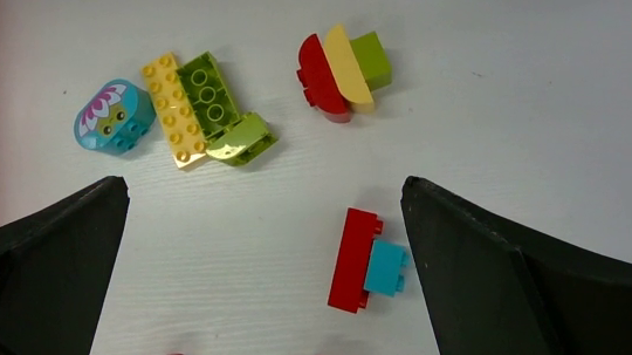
Query: If you listed the objects in the order a Hebrew reader scans a line, which comes last, the red lego near column 348, row 297 or the yellow lego near column 178, row 121?
Result: the yellow lego
Query: To drop the yellow lego near column 178, row 121 out of the shot soonest, which way should the camera pan, right or left?
Result: right
Query: In a NumPy image array indexed as img[row, col] with row 0 at the top, is the row index of the green lego near column 376, row 68 smaller than that of the red lego near column 348, row 297?
Result: yes
Query: A stop to keep the green lego near column 376, row 68 from being dragged toward the gripper should go on which side of the green lego near column 376, row 68, left or right, in the camera's view?
Result: left
